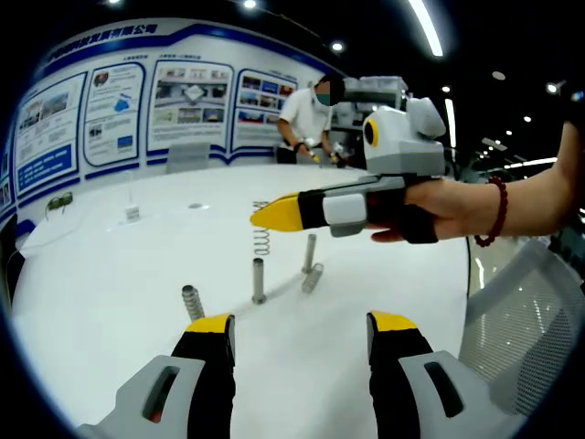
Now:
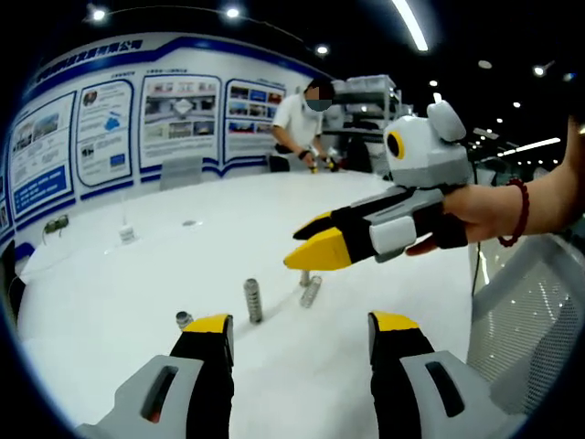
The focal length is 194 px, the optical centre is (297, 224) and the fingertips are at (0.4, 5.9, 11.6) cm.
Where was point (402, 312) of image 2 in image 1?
[400, 310]
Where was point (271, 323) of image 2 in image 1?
[274, 304]
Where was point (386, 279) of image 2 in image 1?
[386, 276]
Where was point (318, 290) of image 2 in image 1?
[319, 278]
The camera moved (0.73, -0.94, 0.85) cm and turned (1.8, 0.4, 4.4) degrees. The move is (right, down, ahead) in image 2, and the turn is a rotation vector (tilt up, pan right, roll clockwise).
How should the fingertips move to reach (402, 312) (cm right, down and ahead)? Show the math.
In image 1: (400, 310)
Lens distortion: too large to triangulate
Depth by eye ≈ 20.5 cm
Right of the camera ≈ 13.6 cm
Down from the camera ≈ 11.4 cm
Offset = (right, down, depth) - fingertips = (13.6, 11.4, 20.5) - (0.4, 5.9, 11.6) = (13.2, 5.5, 8.9) cm
If I closed now, would that point be between the fingertips? no
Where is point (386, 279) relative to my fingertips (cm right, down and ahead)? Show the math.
In image 1: (386, 276)
Lens distortion: small
With the camera's turn undone = (386, 276) rotated by (-1.8, -0.4, -4.4) degrees = (389, 275)
Disparity in y = 275 - 279 = -4 px, too small to triangulate
Depth by eye ≈ 27.3 cm
Right of the camera ≈ 13.9 cm
Down from the camera ≈ 8.6 cm
Offset = (right, down, depth) - fingertips = (13.9, 8.6, 27.3) - (0.4, 5.9, 11.6) = (13.5, 2.7, 15.7) cm
If I closed now, would that point be between the fingertips? no
